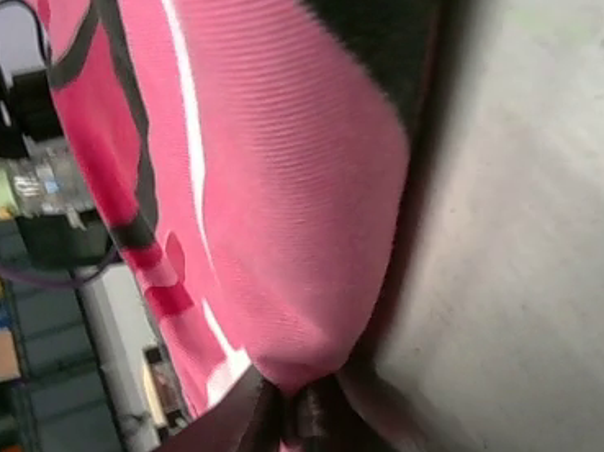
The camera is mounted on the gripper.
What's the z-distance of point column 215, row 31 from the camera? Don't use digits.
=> Seventy-three millimetres.
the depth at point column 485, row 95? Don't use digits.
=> Sixty-nine millimetres.
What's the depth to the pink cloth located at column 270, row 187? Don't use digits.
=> Eighty-five millimetres.
